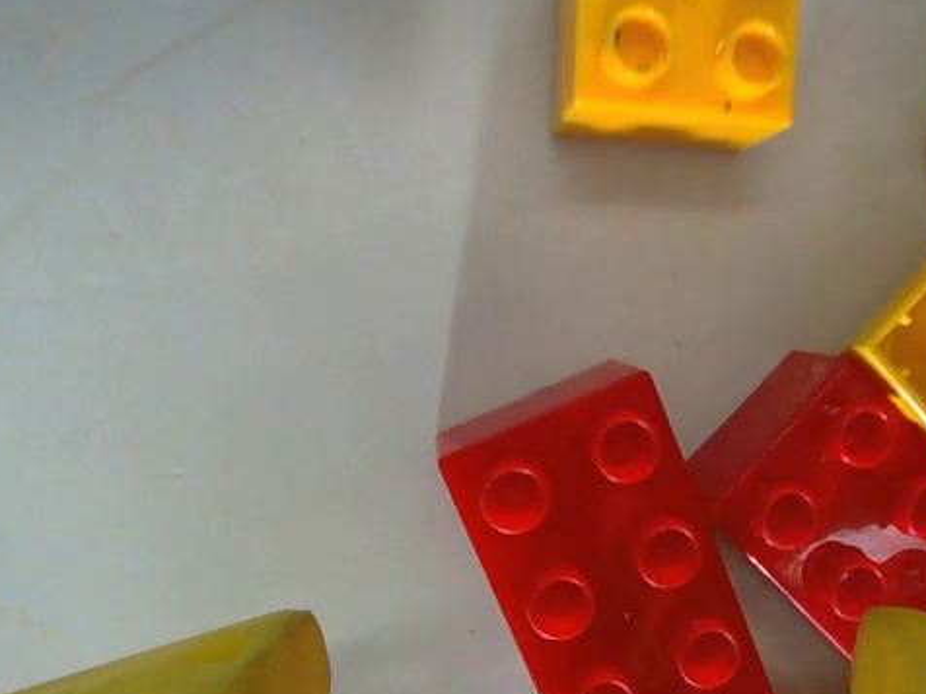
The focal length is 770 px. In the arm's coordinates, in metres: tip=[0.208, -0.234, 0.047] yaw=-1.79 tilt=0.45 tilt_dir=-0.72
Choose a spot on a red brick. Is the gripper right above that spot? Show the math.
Red brick: pixel (615, 599)
Where the gripper would land: (574, 622)
Gap right in the picture ≈ 0.006 m
Gap up in the picture ≈ 0.002 m
Picture right, in the arm's axes = (cos(yaw), sin(yaw)) = (cos(-1.79), sin(-1.79)) = (-0.217, -0.976)
Picture up, in the arm's axes = (-sin(yaw), cos(yaw)) = (0.976, -0.217)
Move = gap right × picture right + gap up × picture up = 0.006 × (-0.217, -0.976) + 0.002 × (0.976, -0.217) = (0.001, -0.006) m
New position = tip + move = (0.208, -0.234) + (0.001, -0.006) = (0.209, -0.240) m
Distance to move = √(0.001² + (-0.006)²) = 0.006 m
Lined up (within 0.02 m)? 0.006 < 0.02, so yes
